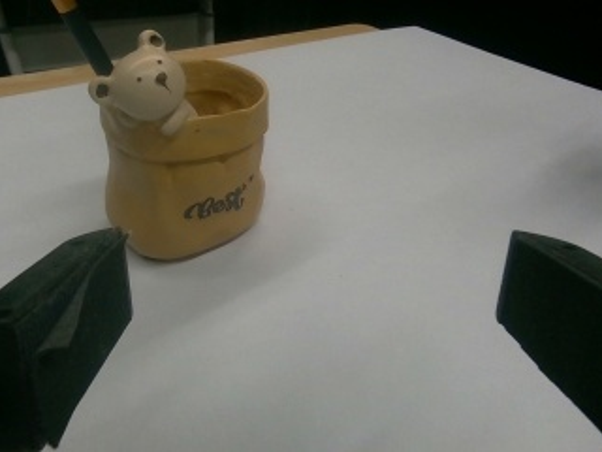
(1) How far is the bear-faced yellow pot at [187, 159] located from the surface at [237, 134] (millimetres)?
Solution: 26 millimetres.
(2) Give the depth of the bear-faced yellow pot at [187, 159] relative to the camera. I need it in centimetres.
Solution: 17.1 centimetres.
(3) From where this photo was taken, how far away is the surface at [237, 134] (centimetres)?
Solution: 18.1 centimetres.
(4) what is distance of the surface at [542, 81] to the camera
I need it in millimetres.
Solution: 491 millimetres.
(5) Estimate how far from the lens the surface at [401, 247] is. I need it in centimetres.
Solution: 23.8 centimetres.
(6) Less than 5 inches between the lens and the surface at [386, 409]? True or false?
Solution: False.
